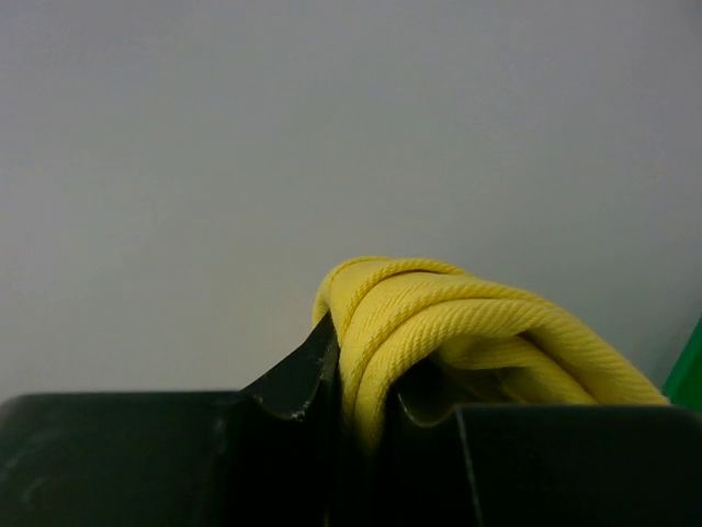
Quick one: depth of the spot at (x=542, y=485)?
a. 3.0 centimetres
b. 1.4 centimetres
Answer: a.
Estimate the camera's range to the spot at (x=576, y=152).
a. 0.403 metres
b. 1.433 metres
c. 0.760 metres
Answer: a.
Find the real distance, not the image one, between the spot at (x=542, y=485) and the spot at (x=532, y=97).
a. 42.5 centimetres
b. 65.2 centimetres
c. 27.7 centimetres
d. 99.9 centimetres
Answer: a.
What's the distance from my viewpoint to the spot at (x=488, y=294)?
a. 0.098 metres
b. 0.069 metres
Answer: a.
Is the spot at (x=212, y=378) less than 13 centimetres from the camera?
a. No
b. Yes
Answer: a.
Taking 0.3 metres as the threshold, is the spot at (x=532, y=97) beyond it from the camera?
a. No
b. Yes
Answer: b.
